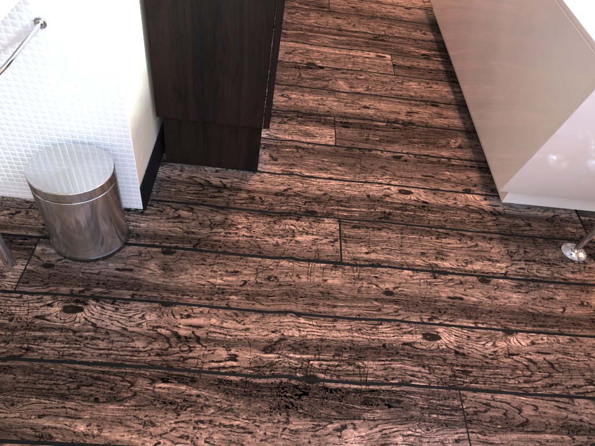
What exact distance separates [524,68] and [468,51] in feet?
1.95

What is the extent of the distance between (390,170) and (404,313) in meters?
0.66

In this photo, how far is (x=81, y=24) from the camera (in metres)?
1.16

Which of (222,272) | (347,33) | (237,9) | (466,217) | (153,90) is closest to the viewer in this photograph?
(237,9)

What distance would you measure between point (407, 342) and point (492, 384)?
0.25 metres

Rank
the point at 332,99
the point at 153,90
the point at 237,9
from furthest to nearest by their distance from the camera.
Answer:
1. the point at 332,99
2. the point at 153,90
3. the point at 237,9

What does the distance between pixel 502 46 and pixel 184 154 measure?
120 cm

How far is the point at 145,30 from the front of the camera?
4.79ft

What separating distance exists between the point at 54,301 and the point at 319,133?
117 cm

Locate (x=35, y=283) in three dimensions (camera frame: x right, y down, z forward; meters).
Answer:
(-0.72, 0.11, 1.42)

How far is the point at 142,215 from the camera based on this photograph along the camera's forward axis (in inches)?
64.6

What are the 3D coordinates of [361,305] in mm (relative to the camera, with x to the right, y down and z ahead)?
(189, 182, 1517)

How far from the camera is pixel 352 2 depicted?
300 centimetres

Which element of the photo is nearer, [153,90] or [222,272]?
[222,272]

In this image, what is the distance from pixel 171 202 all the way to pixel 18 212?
0.46 meters

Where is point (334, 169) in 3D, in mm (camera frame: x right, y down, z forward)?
(140, -278, 1922)

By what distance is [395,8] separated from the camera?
3018 mm

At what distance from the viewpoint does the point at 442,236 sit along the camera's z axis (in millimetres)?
1750

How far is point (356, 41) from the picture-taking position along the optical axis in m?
2.66

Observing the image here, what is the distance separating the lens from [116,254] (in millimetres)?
1524

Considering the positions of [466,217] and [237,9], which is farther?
[466,217]

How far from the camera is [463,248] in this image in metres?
1.72

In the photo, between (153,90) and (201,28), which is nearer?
(201,28)
